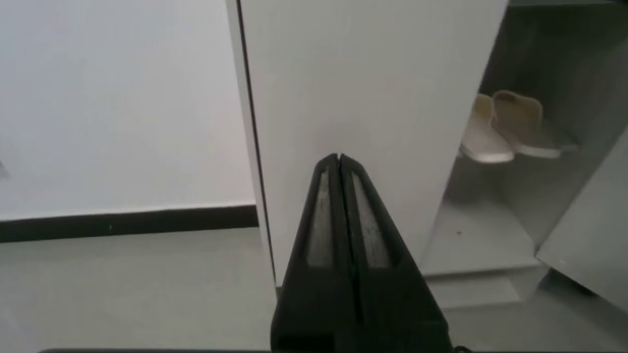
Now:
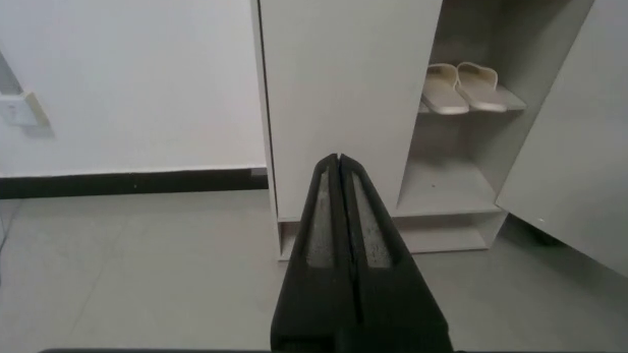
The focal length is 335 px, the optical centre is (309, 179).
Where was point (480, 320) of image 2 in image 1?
out of view
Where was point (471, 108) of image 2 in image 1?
[517, 154]
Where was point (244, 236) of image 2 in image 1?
[236, 290]
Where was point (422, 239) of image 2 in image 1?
[446, 291]
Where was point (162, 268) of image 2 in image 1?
[138, 334]
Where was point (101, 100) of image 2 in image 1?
[61, 135]
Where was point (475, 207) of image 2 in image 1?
[512, 261]
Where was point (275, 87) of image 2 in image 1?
[266, 144]
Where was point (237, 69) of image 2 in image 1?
[223, 98]
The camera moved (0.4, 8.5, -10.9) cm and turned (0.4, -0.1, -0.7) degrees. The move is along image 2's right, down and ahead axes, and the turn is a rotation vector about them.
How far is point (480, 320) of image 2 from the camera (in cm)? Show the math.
In image 1: out of view, so can't triangulate
Estimated depth ≈ 59.6 cm
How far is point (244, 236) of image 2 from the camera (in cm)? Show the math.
In image 1: (236, 290)
Lens distortion: small
Without the rotation = (236, 290) rotated by (-0.4, 0.1, 0.7) degrees = (235, 292)
Disparity in y = 292 − 236 = 56 px
Pixels from centre = 292 − 179 = 113 px
Depth = (focal length × move down − pixels from centre × move ahead) ÷ disparity = (335 × 8.5 − 113 × (-10.9)) ÷ 56 = (2847.5 − (-1231.7)) ÷ 56 = 4079.2 ÷ 56 = 72.8 cm
